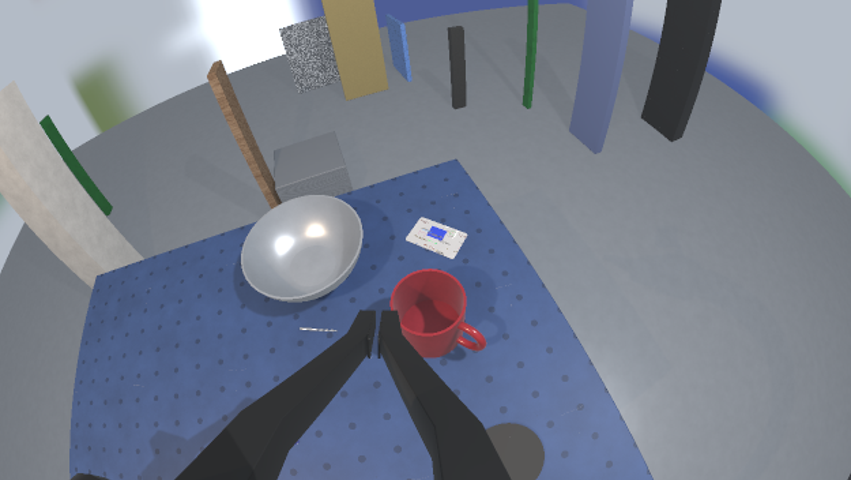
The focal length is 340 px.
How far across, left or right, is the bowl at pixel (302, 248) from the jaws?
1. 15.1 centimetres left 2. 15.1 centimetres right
1
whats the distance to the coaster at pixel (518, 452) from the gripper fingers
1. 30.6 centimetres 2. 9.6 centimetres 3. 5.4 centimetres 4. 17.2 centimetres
1
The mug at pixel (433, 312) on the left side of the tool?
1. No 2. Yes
1
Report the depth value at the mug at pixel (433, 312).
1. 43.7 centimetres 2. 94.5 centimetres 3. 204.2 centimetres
1
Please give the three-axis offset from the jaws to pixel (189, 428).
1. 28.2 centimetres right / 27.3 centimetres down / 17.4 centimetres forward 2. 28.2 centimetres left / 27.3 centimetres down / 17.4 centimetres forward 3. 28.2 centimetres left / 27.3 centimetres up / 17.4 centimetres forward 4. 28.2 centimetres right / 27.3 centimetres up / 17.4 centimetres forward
2
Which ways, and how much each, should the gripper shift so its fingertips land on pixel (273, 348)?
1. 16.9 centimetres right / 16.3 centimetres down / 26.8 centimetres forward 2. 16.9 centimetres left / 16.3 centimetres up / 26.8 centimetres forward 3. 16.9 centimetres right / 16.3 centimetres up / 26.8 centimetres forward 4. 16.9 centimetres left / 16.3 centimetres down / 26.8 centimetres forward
4
